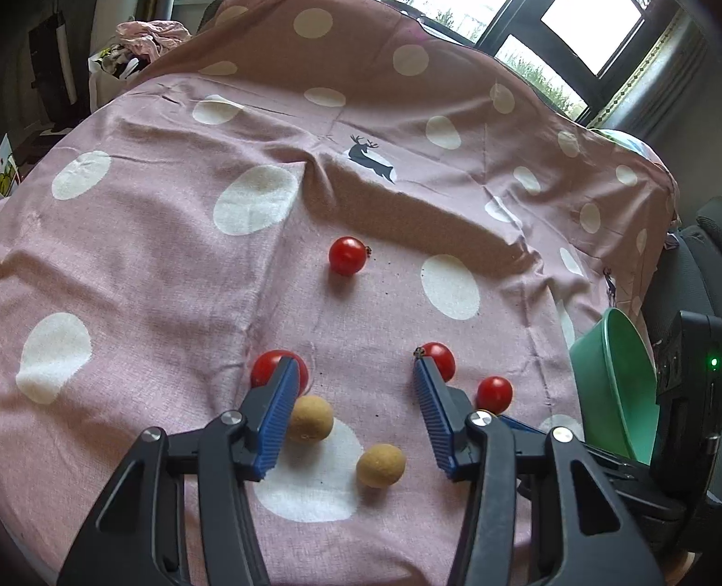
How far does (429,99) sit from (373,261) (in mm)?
361

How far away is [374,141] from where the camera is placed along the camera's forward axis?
0.331 meters

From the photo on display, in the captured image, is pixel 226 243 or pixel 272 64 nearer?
pixel 226 243

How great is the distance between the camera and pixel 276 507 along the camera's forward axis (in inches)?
4.13

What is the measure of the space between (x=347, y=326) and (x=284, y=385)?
90 mm

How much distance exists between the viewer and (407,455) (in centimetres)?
15.1

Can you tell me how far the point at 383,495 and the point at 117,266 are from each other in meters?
0.217

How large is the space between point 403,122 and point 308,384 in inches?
15.12

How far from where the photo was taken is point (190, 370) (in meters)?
0.116

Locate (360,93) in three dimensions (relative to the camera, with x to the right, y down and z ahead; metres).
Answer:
(-0.001, -0.323, 0.380)

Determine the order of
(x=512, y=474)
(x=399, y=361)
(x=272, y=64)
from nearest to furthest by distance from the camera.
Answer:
(x=512, y=474) → (x=399, y=361) → (x=272, y=64)

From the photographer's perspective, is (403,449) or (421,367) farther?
(403,449)

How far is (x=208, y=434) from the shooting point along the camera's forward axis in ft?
0.220

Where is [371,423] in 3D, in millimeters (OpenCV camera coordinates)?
(6, 77, 156)

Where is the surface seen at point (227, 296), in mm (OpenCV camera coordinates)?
(-70, 2, 138)

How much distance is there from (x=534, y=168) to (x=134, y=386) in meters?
0.640

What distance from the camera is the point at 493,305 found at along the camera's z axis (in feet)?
0.834

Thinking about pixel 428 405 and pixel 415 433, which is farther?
pixel 415 433

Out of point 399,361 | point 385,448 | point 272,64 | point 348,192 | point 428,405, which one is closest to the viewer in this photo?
point 428,405

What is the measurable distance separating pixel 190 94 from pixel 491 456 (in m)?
0.436

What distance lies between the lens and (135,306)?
0.132 m

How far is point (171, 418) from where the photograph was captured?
0.094 m

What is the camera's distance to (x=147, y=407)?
0.306 ft
